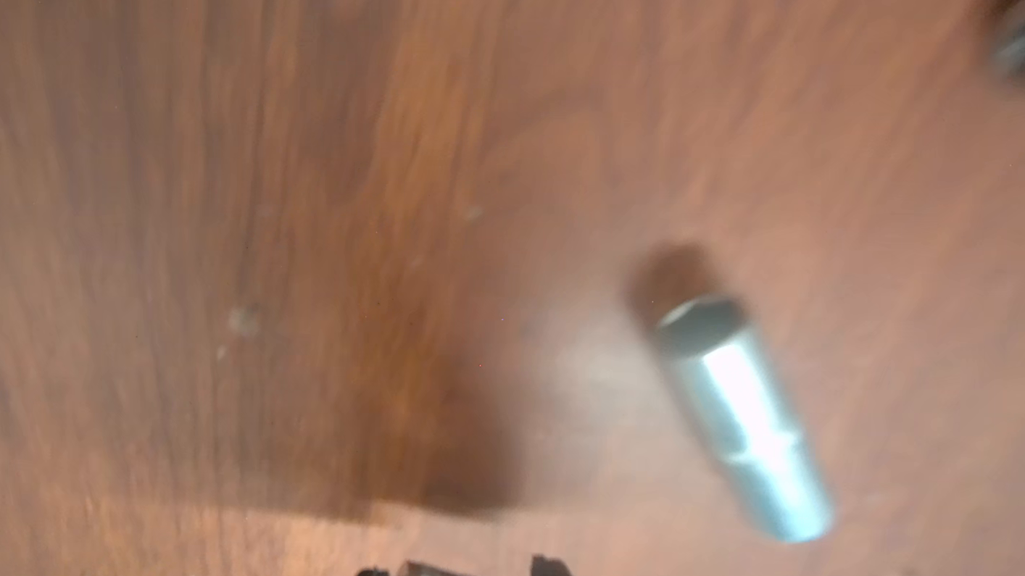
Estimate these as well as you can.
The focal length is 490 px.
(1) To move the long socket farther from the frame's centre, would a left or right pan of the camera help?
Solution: left
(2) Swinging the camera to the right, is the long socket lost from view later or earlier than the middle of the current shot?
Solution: later
